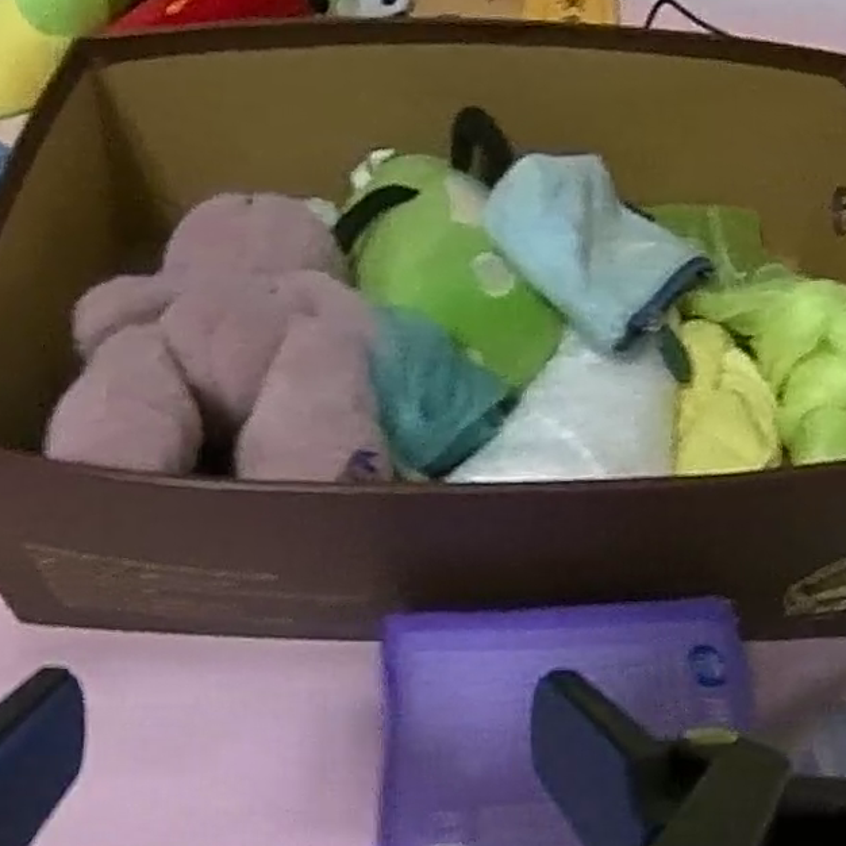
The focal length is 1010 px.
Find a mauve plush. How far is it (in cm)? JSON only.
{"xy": [223, 343], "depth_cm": 28.3}
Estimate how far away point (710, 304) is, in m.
0.35
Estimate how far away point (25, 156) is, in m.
0.33
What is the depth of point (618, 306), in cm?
29.9
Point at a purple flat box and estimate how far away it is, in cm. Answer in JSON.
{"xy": [468, 761], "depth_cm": 23.9}
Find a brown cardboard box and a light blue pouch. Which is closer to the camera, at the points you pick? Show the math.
Brown cardboard box: pixel (433, 554), depth ≈ 25.3 cm
Light blue pouch: pixel (595, 245), depth ≈ 33.2 cm
Depths: 25.3 < 33.2
Answer: brown cardboard box
